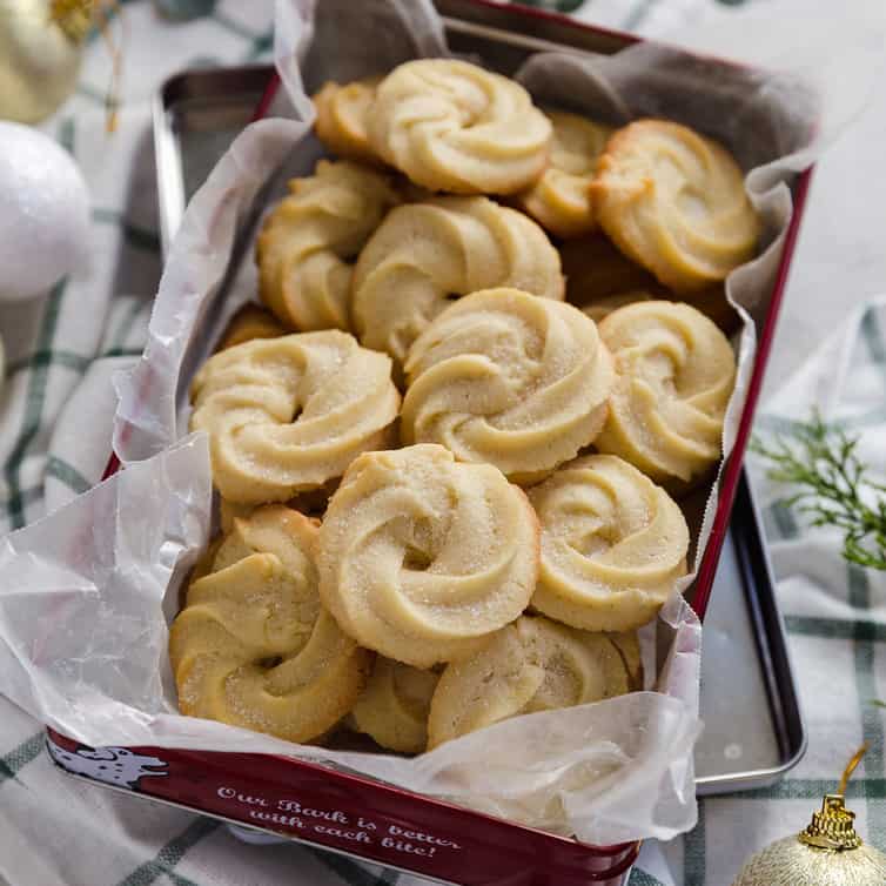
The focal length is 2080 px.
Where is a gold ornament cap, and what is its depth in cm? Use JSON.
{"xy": [832, 826], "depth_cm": 52.3}
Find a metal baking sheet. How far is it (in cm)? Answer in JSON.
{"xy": [742, 576], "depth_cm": 60.0}
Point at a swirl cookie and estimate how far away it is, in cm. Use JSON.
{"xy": [266, 635], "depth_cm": 51.3}
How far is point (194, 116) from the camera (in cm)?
67.7
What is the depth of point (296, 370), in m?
0.549
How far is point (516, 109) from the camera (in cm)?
59.1
